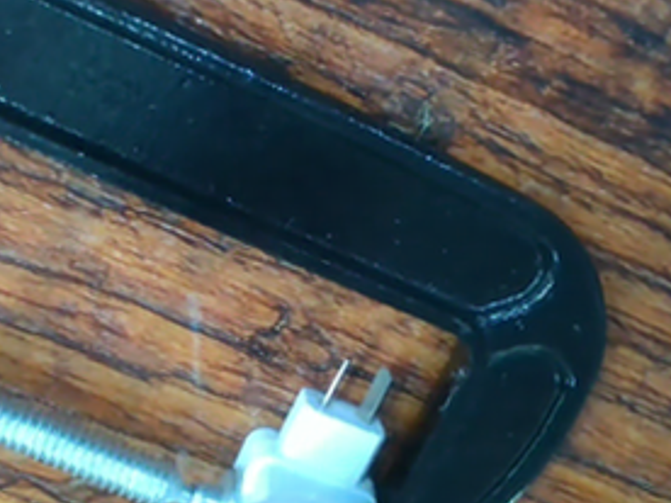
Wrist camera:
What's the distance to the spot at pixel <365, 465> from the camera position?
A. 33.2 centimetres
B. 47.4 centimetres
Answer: A. 33.2 centimetres
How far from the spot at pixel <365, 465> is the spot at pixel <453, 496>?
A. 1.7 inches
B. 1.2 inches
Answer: B. 1.2 inches
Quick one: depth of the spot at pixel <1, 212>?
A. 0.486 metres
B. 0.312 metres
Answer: B. 0.312 metres
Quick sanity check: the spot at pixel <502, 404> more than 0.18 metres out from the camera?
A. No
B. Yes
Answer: B. Yes
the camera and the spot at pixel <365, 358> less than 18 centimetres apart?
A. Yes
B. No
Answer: B. No
